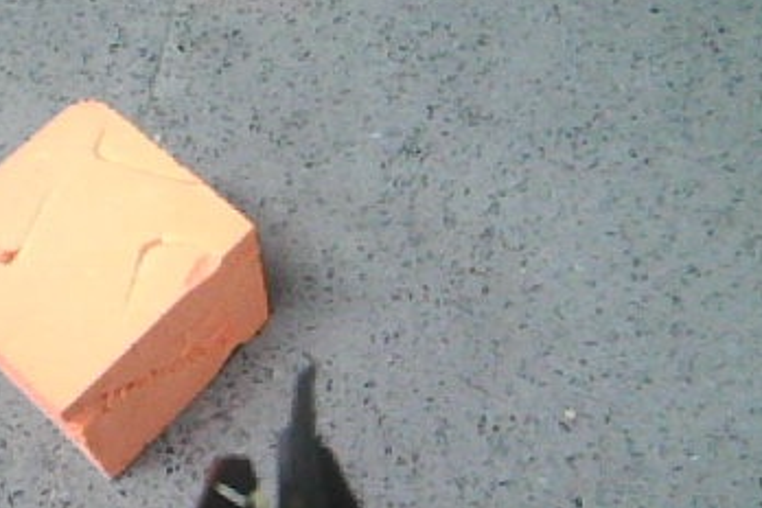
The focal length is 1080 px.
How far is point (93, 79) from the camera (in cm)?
34.9
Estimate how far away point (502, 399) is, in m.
0.291
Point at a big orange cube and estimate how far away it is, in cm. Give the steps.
Position in the image: (90, 266)
Opposite edges: (2, 370), (196, 177)
Apparent size = √((196 - 2)² + (370 - 177)²) = 274 px
Actual size ≈ 6.4 cm
Depth = focal length × actual size / apparent size = 1080 × 6.4 / 274 = 25.2 cm
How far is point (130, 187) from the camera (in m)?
0.260
